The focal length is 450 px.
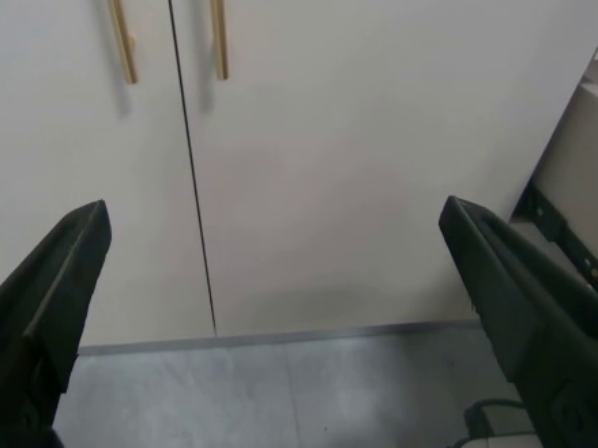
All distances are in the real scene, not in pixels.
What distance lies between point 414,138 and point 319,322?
13.56 inches

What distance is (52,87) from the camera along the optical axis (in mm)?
383

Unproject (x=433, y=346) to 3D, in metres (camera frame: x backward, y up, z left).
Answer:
(-0.852, -0.227, -0.245)

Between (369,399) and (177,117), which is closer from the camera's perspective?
(177,117)

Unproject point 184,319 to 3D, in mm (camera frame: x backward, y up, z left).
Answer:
(-659, -145, 175)

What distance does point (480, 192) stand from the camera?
0.581 metres

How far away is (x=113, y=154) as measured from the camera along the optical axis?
1.452 feet

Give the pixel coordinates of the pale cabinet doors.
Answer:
(357,146)

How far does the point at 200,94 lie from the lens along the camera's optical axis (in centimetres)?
41.9

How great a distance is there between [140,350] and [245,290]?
29.8 centimetres

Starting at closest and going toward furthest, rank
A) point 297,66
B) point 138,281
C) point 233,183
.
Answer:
point 297,66, point 233,183, point 138,281

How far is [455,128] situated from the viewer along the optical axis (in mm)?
506

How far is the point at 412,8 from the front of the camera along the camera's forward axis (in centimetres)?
40.6

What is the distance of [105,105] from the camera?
1.332 ft

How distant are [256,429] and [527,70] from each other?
0.624 m

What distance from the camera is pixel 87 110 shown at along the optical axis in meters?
0.405

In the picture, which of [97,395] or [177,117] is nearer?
[177,117]

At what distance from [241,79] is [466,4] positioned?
0.208 meters
